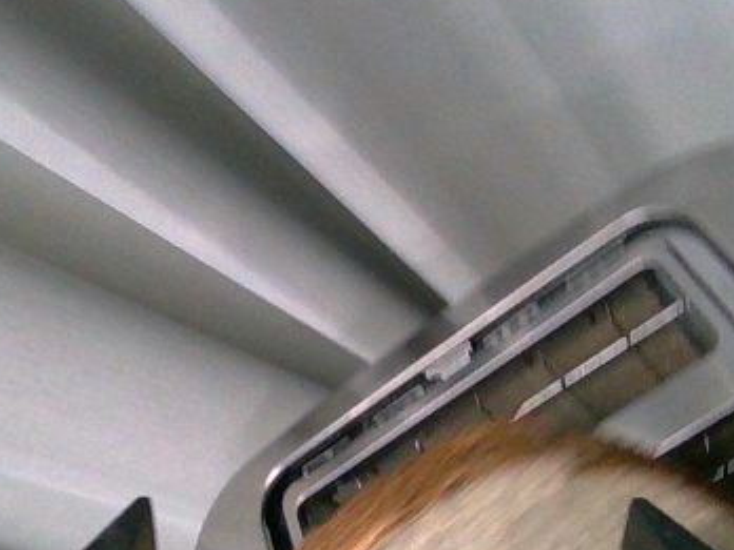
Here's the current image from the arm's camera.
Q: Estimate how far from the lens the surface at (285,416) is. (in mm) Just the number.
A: 363
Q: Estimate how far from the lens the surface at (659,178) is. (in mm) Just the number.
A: 263
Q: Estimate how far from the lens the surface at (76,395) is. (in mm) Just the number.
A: 307
